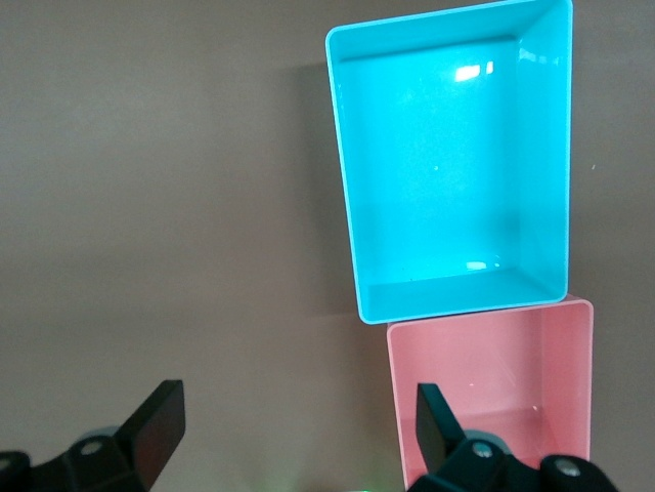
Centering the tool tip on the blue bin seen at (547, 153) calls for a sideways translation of 0.261 meters right.
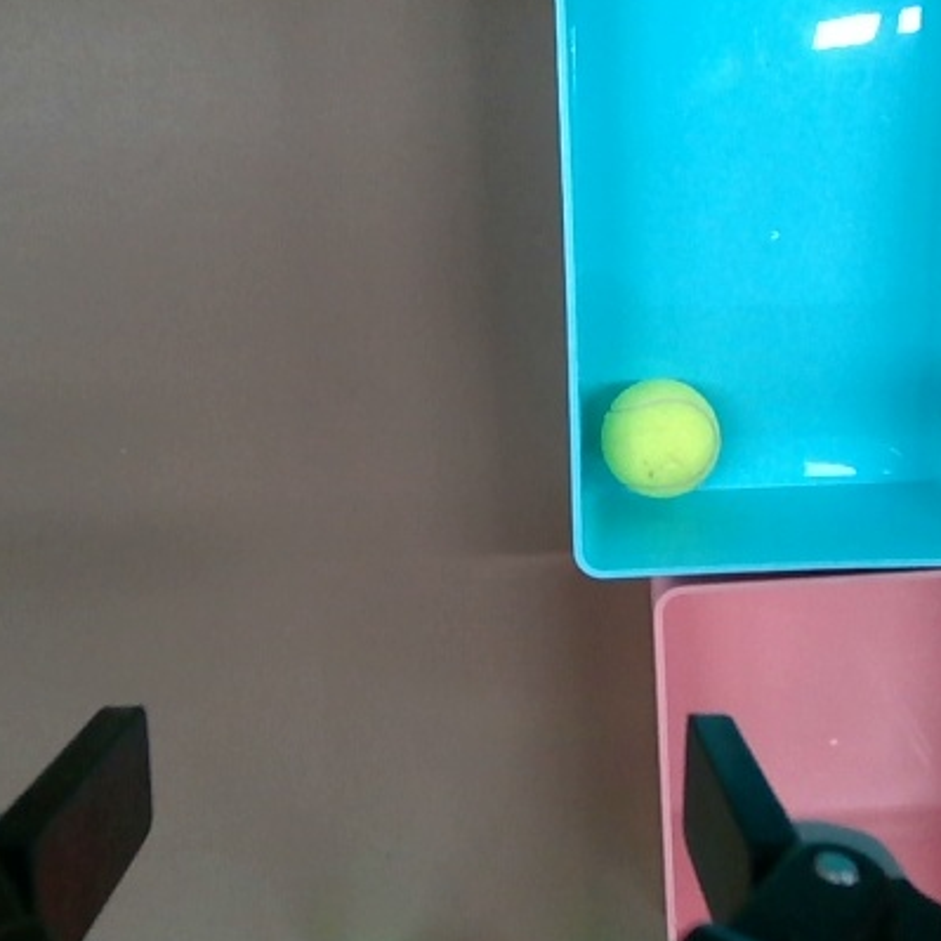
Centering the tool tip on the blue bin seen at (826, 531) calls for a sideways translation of 0.200 meters right.
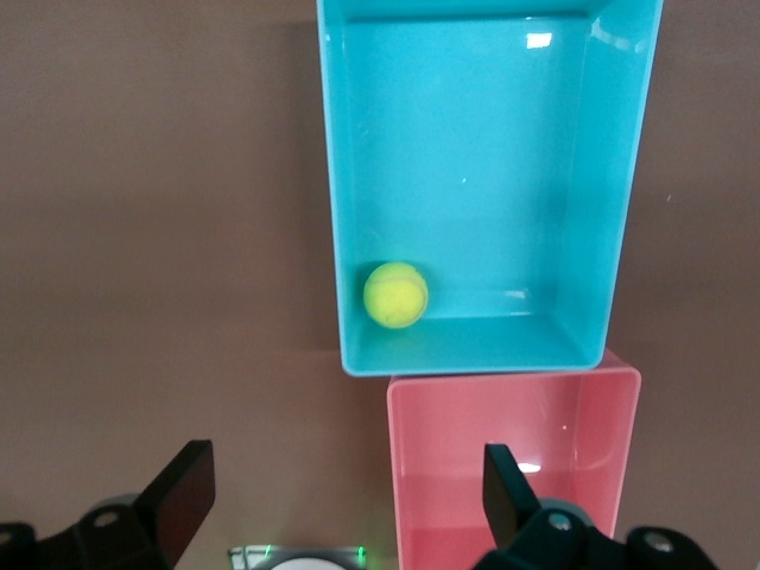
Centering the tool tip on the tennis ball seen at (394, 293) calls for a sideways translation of 0.025 meters right.
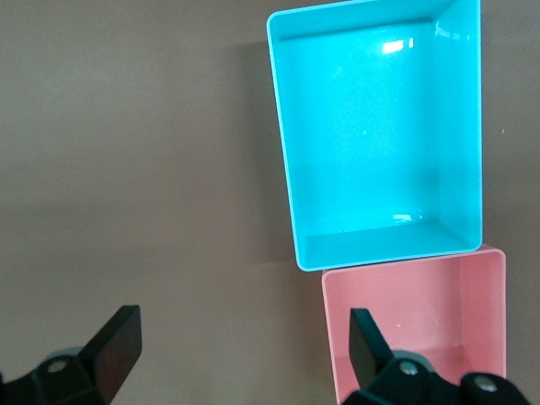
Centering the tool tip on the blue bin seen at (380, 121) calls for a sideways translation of 0.175 meters right.
